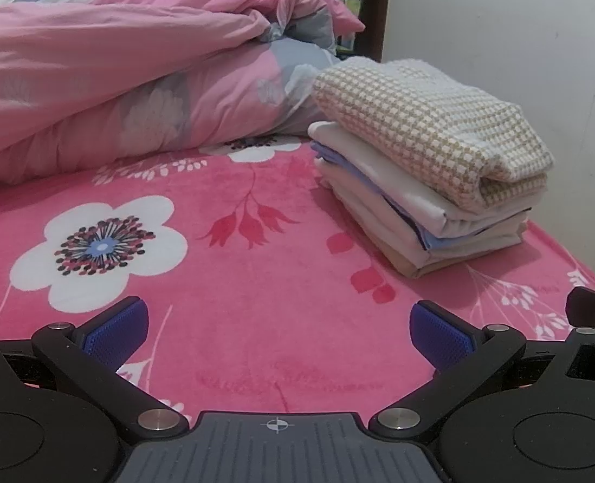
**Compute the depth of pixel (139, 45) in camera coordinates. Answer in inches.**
22.3 inches

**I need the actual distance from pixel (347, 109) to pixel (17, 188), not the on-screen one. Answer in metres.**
0.580 metres

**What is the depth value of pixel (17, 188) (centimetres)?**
59.6 centimetres

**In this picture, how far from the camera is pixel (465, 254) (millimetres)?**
488 millimetres

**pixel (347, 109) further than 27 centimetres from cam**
Yes

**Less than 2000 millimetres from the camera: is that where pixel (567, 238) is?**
Yes

